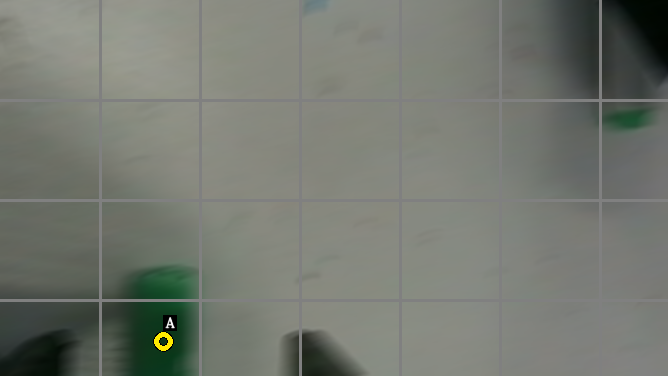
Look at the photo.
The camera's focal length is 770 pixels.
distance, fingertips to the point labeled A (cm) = 1
